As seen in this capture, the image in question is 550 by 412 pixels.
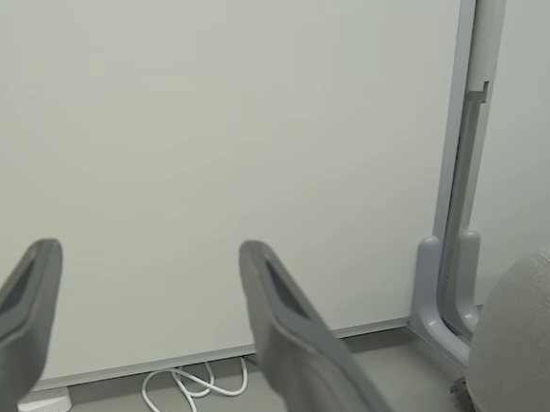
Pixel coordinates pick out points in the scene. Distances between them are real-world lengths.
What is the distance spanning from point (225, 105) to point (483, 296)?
2.120 feet

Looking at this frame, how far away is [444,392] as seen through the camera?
0.868 metres

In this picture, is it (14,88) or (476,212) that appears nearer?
(14,88)

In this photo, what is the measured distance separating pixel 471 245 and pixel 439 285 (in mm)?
94

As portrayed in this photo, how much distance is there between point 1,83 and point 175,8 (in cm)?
25.4

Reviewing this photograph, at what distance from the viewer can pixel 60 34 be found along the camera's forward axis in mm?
571

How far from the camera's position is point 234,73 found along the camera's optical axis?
0.675 meters

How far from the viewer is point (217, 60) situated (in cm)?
65.9

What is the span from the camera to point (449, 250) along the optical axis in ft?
3.062

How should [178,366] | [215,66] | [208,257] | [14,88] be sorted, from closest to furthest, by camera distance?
[14,88]
[215,66]
[208,257]
[178,366]

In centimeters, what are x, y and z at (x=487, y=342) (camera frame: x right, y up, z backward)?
(26.7, -17.6, -65.9)

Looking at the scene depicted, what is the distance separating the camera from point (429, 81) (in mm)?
794

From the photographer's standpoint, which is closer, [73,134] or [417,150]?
[73,134]

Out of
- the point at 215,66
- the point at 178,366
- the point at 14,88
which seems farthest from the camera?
the point at 178,366

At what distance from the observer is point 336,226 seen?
0.824 meters

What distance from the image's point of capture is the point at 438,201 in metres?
0.881

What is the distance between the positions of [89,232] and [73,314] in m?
0.147

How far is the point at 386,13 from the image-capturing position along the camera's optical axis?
0.731 metres

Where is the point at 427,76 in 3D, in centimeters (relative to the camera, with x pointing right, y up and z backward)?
(22.9, 19.9, -79.0)

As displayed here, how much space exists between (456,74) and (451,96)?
3.3 centimetres

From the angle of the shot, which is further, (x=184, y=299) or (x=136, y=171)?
(x=184, y=299)

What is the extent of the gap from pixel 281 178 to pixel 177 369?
41.5 centimetres

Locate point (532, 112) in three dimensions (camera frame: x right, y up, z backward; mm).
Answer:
(418, 154, -880)
